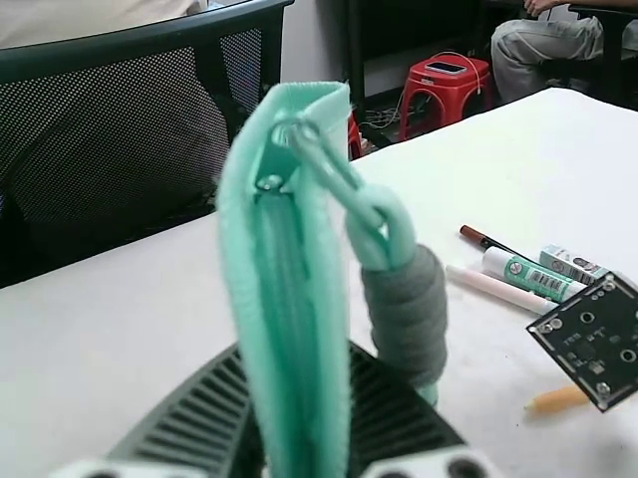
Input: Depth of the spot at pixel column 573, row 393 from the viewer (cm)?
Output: About 23.9 centimeters.
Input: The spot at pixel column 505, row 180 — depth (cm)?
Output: About 37.2 centimeters.
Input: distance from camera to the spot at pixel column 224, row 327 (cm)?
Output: Looks like 28.7 centimeters.
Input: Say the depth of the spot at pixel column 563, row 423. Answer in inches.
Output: Around 9.2 inches.
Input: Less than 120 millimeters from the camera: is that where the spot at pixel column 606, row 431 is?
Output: nope
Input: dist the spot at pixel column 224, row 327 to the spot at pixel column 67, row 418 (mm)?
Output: 98 millimeters or so.
